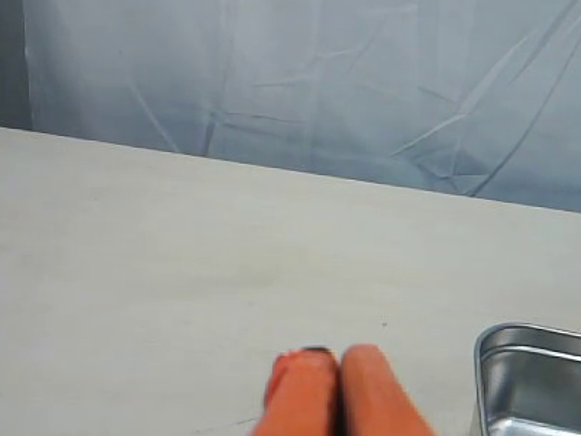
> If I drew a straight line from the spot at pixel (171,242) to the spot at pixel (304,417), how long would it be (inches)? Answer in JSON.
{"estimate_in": 18.0}
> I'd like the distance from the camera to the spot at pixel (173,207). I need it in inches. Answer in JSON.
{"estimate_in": 23.1}
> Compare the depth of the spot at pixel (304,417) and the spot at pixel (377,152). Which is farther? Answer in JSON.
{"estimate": "spot at pixel (377,152)"}
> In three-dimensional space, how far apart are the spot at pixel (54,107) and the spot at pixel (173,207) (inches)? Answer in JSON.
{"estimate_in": 9.6}
